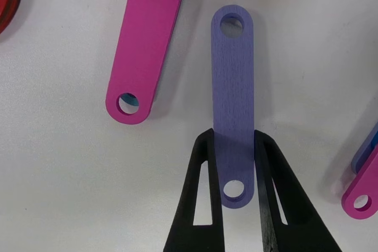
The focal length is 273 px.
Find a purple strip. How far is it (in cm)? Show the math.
Position in the image: (233, 75)
Endpoints: (213, 107), (254, 106)
Size in the image = √((254 - 213)² + (107 - 106)²) = 41 px
Real size ≈ 1.7 cm
Distance = focal length · real size / size in the image = 273 · 1.7 / 41 = 11.3 cm
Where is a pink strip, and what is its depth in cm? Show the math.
Position in the image: (141, 59)
Endpoints: (115, 53), (163, 64)
Size in the image = √((163 - 115)² + (64 - 53)²) = 49 px
Real size ≈ 2.1 cm
Distance = focal length · real size / size in the image = 273 · 2.1 / 49 = 11.7 cm
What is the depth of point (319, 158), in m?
0.14
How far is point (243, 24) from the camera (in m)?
0.11
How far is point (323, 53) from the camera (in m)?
0.13
